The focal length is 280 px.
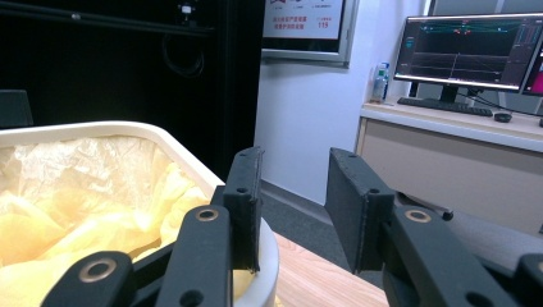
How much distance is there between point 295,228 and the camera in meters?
1.589

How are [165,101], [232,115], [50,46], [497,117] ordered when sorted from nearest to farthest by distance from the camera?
[50,46]
[497,117]
[165,101]
[232,115]

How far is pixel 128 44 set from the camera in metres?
1.256

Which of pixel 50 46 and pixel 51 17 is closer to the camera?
pixel 51 17

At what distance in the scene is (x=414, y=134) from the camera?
4.244ft

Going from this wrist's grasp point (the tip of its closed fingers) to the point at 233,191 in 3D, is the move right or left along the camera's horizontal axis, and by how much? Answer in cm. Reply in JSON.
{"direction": "left", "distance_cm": 1.9}

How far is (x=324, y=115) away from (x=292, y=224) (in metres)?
0.653

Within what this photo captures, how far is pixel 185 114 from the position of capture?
160.4 cm

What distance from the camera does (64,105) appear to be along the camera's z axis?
3.723 feet

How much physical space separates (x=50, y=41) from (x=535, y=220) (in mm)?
1978

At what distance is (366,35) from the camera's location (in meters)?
1.319

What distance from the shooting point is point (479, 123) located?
3.843 feet

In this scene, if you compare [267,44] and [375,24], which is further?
[267,44]

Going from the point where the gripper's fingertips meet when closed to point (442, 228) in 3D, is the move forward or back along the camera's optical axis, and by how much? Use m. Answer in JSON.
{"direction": "back", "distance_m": 0.046}

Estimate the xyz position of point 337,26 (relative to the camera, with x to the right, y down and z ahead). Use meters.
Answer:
(0.334, -0.636, 1.374)

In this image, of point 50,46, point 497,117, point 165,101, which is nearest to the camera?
point 50,46

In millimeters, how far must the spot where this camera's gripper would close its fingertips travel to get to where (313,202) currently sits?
1680

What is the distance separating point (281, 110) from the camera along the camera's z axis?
1.744 m

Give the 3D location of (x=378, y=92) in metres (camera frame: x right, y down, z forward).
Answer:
(0.556, -0.315, 1.424)

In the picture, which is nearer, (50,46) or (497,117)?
(50,46)

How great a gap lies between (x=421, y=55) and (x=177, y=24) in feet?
4.323

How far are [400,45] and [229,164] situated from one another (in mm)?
1226

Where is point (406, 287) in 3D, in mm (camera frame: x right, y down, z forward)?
(33, 32, 66)

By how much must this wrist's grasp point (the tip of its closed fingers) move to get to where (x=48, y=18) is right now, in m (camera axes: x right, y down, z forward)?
(-0.775, -0.476, 0.838)

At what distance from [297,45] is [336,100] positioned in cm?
37.4

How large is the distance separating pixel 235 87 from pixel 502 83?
52.63 inches

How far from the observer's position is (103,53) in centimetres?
118.3
